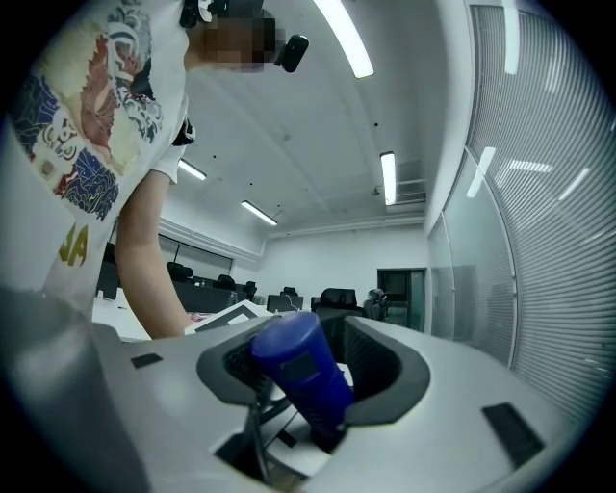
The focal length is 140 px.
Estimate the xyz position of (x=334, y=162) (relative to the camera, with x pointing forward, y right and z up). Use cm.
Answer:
(259.6, 48.2, 166.2)

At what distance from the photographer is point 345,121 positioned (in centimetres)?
188.3

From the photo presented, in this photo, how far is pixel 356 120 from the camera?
1.83m

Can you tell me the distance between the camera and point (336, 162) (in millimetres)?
2590

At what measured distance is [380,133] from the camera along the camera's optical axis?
1937mm

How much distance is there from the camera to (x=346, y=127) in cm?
196.4

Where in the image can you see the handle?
(294, 360)

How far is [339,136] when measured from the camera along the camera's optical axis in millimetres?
2123

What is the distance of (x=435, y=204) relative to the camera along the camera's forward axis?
218.8 centimetres

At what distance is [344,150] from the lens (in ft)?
7.71
